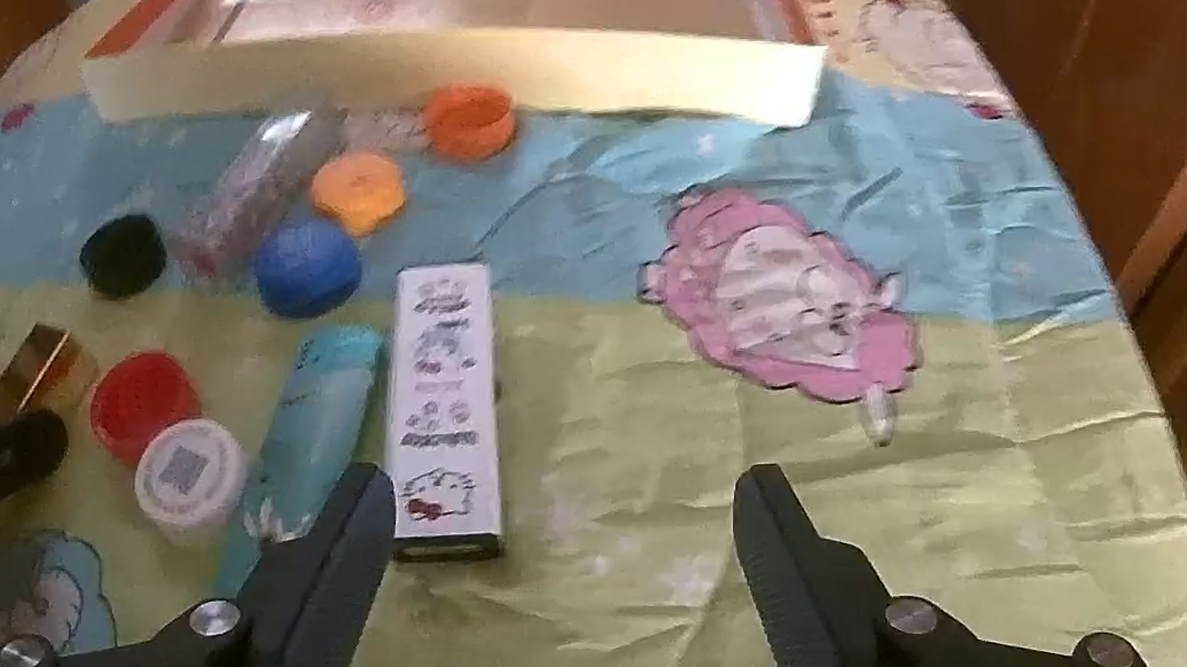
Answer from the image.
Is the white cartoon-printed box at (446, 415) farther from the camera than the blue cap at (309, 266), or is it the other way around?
the blue cap

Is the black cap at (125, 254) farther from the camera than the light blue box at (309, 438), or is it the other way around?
the black cap

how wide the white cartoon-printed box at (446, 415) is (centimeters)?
around 2.5 centimeters

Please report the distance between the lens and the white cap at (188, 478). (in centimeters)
around 14.1 centimeters

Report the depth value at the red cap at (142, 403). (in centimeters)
around 15.8 centimeters

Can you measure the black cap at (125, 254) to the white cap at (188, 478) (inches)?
around 3.7 inches

